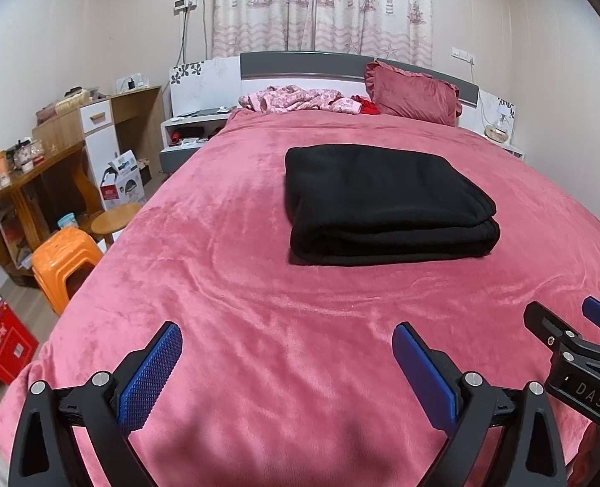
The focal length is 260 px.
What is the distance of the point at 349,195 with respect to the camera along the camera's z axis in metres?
0.30

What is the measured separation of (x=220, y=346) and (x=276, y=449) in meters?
0.10

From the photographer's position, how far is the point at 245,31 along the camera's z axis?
4.348 feet

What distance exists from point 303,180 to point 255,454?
298mm

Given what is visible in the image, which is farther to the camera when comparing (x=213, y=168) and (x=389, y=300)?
(x=213, y=168)

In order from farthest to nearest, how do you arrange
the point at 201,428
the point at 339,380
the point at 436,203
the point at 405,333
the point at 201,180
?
the point at 201,180 > the point at 436,203 > the point at 339,380 > the point at 201,428 > the point at 405,333

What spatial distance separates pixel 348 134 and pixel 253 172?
46.3cm

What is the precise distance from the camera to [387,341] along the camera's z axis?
0.21 m

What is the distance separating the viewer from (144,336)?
0.20 m

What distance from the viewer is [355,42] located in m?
1.38

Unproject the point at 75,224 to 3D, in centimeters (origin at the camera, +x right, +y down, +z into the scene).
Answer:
(-106.0, -10.3, 88.9)

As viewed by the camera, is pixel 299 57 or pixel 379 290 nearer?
pixel 379 290

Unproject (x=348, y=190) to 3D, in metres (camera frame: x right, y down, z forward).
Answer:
(0.058, -0.064, 0.305)

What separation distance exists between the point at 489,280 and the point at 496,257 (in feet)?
0.21

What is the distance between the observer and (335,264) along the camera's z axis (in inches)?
11.24

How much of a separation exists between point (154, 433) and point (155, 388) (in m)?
0.12

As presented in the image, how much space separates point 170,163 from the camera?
150.7cm

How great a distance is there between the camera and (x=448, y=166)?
372 millimetres

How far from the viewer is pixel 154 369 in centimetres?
7.8

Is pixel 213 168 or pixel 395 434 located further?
pixel 213 168

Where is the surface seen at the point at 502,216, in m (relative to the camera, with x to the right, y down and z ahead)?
(0.410, -0.058, 0.407)

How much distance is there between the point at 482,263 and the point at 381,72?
1.65 m

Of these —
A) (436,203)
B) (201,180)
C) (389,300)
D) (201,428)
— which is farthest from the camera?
(201,180)
